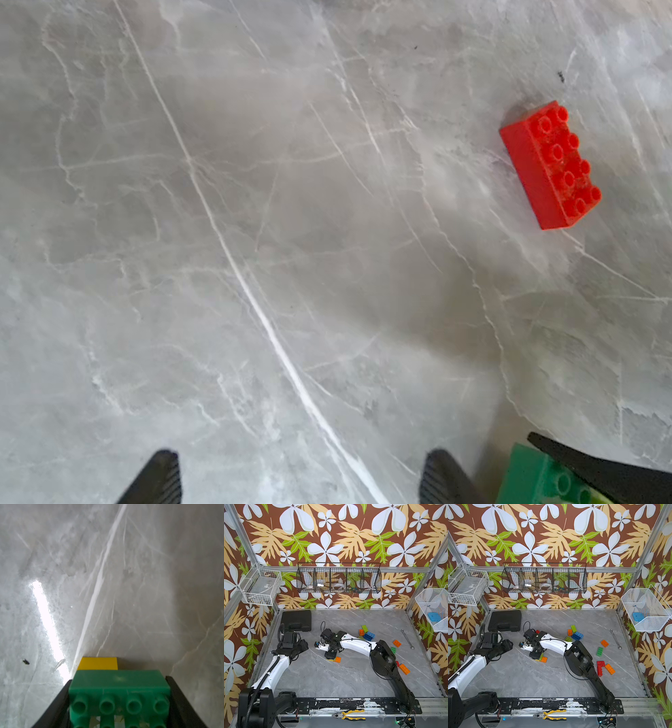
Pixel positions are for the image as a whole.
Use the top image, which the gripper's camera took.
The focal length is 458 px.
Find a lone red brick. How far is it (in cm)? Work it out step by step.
Position in the image: (552, 165)
Edges: (529, 114), (577, 222)
Apparent span = √((577 - 529)² + (222 - 114)²) = 118 px
True span ≈ 6.5 cm
Depth = focal length × true span / apparent span = 458 × 6.5 / 118 = 25.2 cm
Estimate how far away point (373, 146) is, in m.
0.24
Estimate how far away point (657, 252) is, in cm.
32.4
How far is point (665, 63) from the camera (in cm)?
35.5
